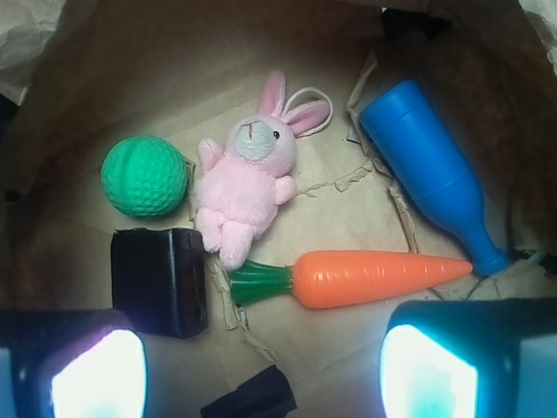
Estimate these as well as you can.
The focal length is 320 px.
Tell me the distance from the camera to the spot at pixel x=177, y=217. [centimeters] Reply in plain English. From the look of it, the spot at pixel x=177, y=217 is 16.8 centimeters from the camera.
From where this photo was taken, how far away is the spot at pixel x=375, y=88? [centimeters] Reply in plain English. The distance between the lens and the spot at pixel x=375, y=88 is 18.7 centimeters.
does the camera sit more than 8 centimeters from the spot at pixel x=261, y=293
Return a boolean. True
